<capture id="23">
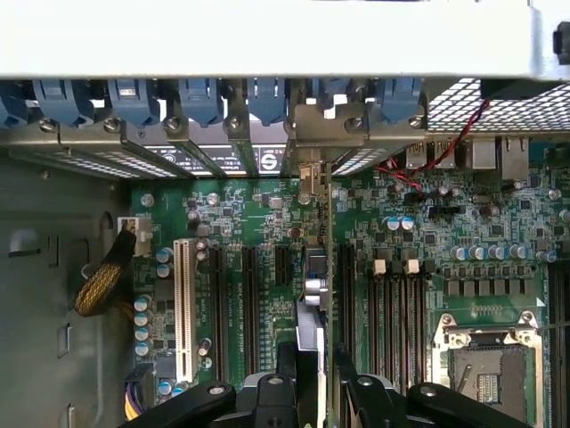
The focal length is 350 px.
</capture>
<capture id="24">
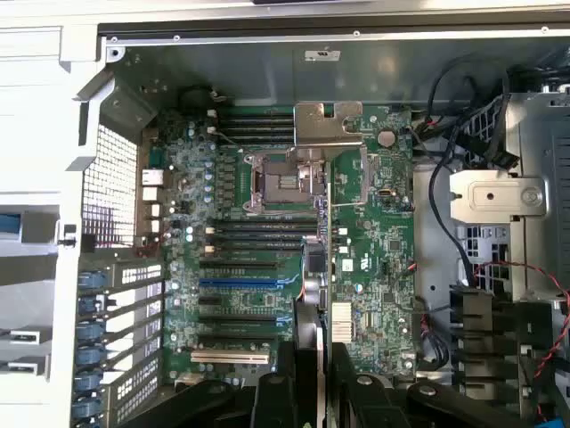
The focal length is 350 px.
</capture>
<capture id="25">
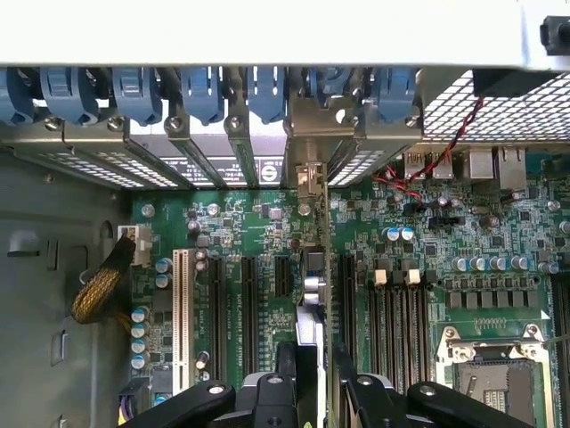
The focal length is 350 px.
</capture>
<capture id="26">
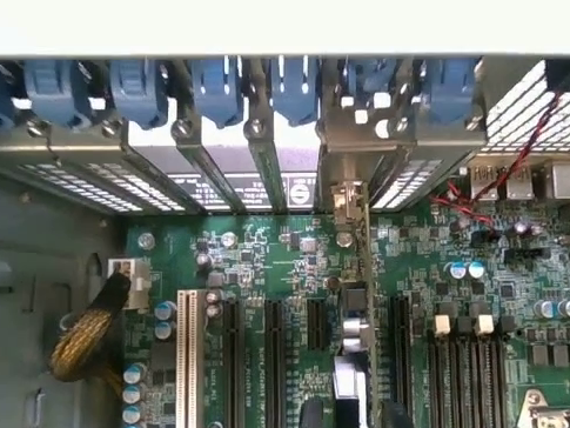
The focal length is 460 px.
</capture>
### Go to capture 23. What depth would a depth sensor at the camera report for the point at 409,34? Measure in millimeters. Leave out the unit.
76

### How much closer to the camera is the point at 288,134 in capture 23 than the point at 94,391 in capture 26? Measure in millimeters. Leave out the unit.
90

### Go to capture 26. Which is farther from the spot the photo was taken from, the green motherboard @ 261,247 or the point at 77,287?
green motherboard @ 261,247

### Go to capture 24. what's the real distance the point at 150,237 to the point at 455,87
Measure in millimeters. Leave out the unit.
364

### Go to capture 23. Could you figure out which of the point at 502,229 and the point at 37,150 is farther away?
point at 502,229

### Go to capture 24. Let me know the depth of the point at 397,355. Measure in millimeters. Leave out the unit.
378

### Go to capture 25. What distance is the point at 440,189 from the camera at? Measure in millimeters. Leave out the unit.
231

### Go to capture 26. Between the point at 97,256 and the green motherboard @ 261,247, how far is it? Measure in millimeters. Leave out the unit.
78

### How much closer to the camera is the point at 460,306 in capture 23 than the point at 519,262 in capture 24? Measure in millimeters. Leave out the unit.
70

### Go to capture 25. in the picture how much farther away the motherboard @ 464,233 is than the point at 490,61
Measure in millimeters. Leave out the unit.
152

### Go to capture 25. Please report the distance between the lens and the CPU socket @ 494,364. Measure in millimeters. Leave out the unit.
224

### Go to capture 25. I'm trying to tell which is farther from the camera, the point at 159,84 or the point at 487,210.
point at 487,210

